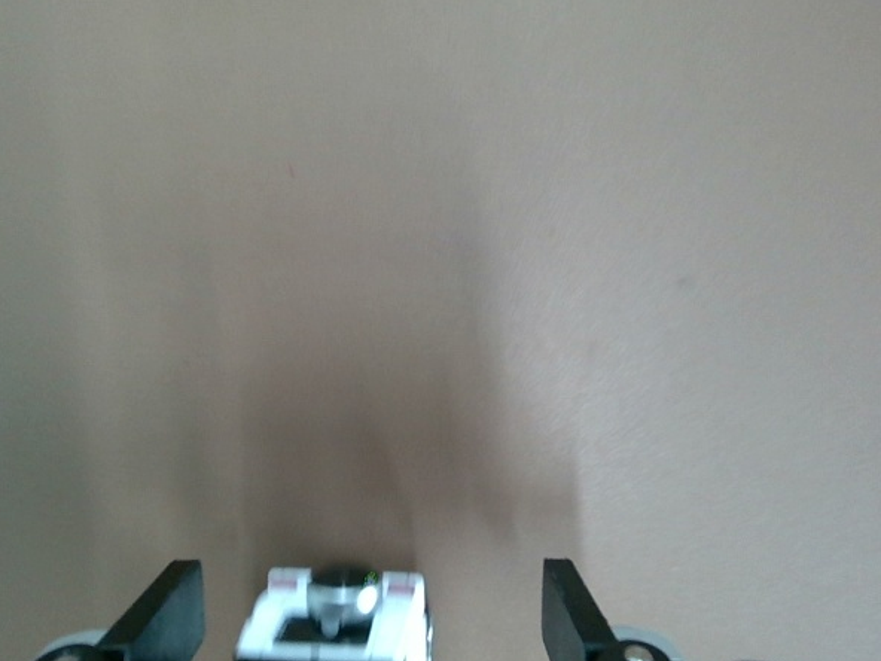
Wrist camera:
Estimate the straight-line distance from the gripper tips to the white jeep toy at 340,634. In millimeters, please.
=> 19 millimeters.
